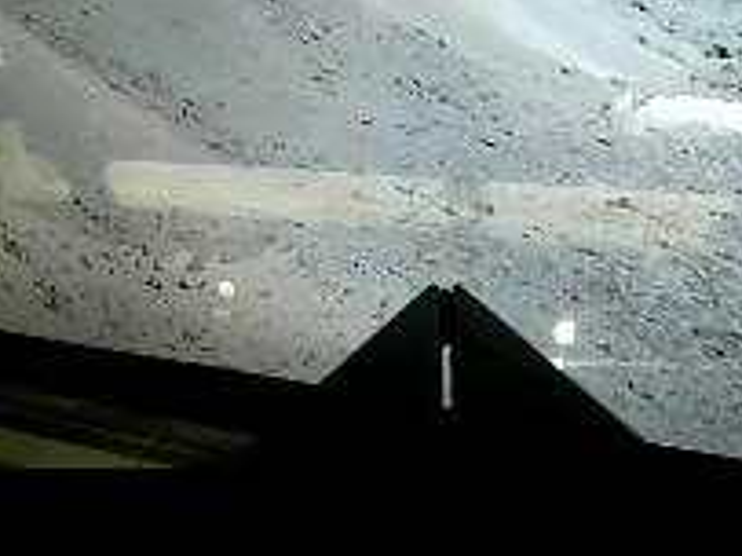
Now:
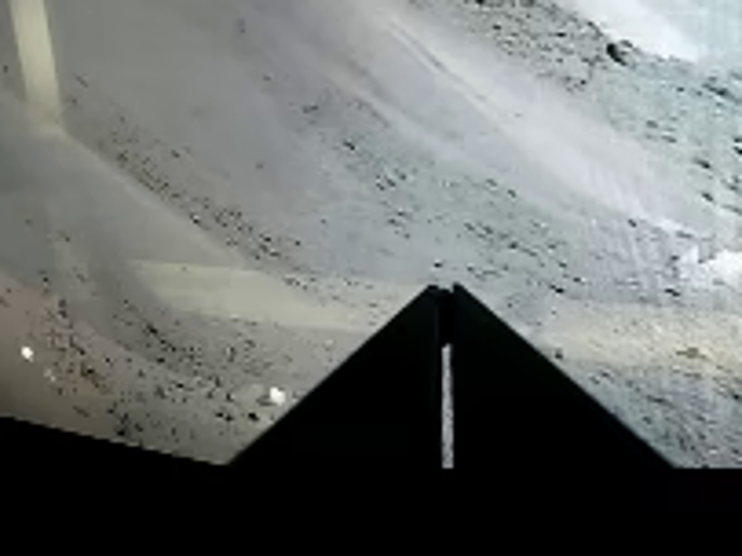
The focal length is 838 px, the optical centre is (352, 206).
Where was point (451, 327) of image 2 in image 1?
on the gripper
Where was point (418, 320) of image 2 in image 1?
on the gripper
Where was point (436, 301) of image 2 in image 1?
on the gripper
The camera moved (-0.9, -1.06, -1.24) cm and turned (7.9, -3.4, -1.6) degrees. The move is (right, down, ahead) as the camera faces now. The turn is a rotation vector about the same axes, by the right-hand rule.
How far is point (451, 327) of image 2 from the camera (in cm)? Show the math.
In image 1: it moves with the camera, so can't triangulate
Depth ≈ 14.6 cm
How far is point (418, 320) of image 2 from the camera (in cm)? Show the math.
In image 1: it moves with the camera, so can't triangulate
Depth ≈ 14.6 cm
